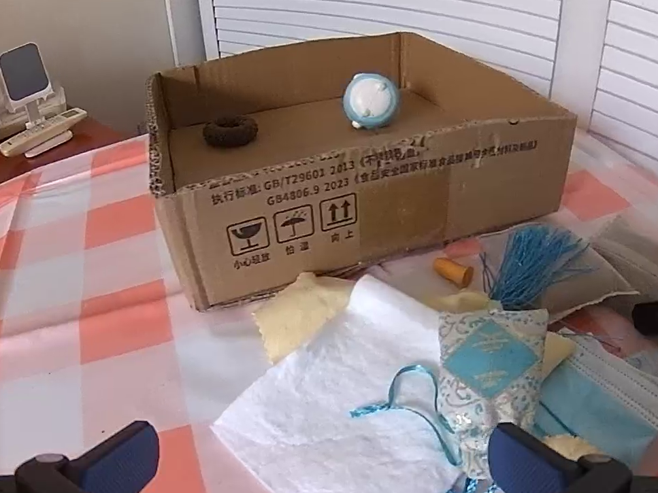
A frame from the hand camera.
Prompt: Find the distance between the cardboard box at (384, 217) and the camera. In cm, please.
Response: It's roughly 27.5 centimetres from the lens.

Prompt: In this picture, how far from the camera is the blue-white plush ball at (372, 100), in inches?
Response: The depth is 14.8 inches.

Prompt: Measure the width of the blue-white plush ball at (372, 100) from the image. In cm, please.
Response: 4.5 centimetres wide.

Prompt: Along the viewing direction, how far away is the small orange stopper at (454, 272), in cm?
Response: The camera is 28.0 centimetres from the small orange stopper at (454, 272).

